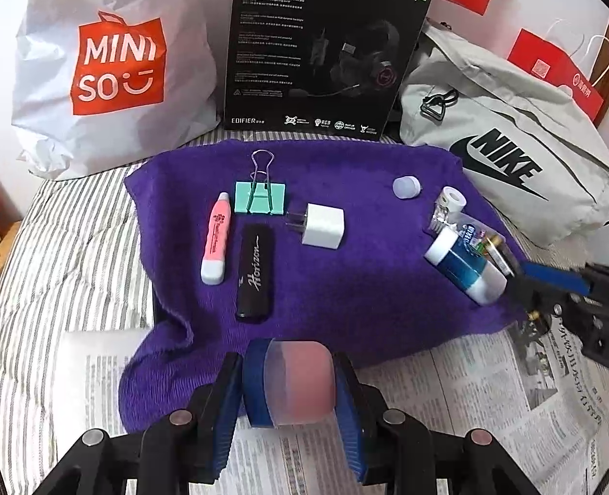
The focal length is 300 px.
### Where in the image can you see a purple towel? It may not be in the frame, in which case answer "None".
column 353, row 258

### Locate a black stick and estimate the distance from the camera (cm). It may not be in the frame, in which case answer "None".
column 256, row 273, 20.0cm

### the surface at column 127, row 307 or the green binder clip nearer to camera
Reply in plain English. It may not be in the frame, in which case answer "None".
It's the surface at column 127, row 307.

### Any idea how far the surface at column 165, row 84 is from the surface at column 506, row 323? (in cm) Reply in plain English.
About 37.1cm apart.

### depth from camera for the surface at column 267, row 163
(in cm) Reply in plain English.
The depth is 27.6cm.

